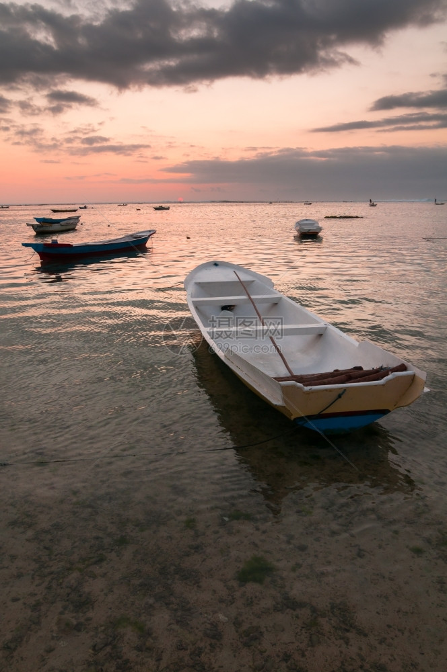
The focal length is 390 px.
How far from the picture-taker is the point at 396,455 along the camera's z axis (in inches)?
212

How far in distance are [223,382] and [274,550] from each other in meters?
4.17

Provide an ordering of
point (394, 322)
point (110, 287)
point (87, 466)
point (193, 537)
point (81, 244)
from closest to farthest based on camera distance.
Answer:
point (193, 537) < point (87, 466) < point (394, 322) < point (110, 287) < point (81, 244)

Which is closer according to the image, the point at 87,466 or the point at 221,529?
the point at 221,529

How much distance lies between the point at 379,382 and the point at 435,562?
199cm

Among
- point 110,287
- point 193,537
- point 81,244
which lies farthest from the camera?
point 81,244

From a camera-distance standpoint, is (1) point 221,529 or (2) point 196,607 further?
(1) point 221,529

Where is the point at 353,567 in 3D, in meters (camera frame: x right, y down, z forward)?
(1.23, 2.20, 3.70)

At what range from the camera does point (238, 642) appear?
10.0ft

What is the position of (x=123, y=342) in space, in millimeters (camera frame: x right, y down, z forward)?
(-2544, 163, 9938)

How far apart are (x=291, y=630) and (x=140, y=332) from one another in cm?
844

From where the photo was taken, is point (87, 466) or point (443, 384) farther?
point (443, 384)

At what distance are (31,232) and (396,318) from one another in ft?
164

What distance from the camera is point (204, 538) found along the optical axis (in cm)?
404

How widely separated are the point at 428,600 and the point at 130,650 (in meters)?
2.53

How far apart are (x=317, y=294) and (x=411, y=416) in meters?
9.41

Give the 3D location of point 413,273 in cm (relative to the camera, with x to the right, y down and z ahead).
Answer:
(944, -312, 1938)

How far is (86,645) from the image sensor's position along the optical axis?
3.04 meters

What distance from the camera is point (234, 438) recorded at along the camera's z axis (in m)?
5.88

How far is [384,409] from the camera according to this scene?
524 cm

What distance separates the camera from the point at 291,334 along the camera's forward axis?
7703 mm

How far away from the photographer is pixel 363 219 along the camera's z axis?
7938 cm

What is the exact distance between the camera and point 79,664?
2.91 meters
